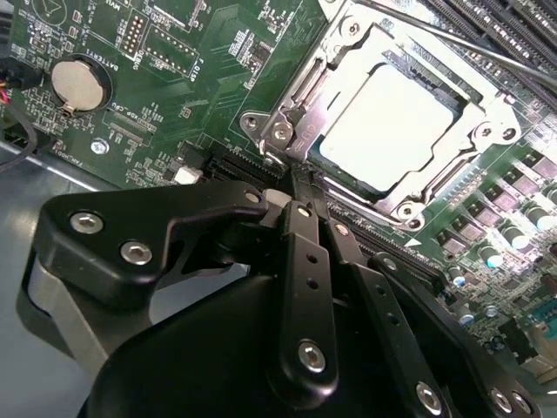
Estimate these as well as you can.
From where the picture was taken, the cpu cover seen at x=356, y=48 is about 12.4cm away.
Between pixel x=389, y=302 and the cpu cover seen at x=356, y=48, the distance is 8.9cm.
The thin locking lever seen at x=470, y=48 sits 12.7cm from the camera.
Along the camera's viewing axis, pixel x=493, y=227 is 17.0cm out.
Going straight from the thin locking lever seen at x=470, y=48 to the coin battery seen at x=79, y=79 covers 14.9cm.
